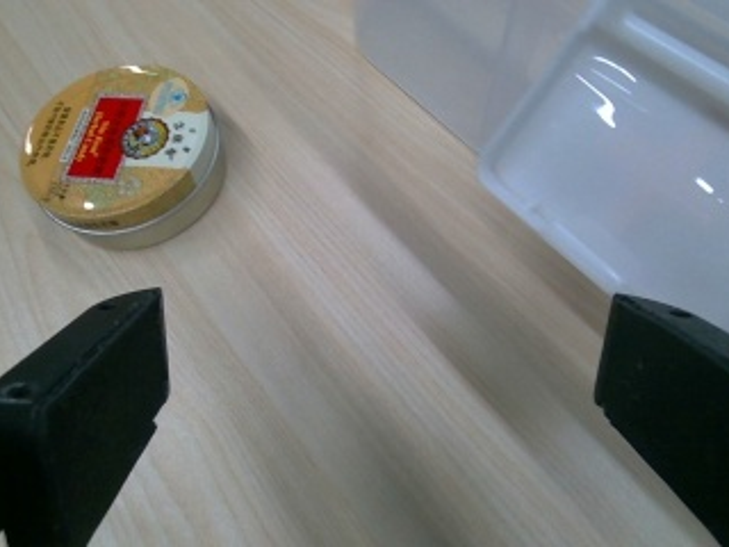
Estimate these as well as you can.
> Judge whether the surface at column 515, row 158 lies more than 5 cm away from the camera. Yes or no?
Yes.
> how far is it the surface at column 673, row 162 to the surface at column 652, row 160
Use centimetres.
My estimate is 0.4 cm.
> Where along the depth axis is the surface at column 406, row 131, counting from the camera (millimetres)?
Close to 198 mm.
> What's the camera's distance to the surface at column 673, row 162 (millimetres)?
Roughly 105 mm from the viewpoint.
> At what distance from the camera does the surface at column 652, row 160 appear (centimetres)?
10.7 cm from the camera.
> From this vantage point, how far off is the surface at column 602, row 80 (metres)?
I'd say 0.110 m.
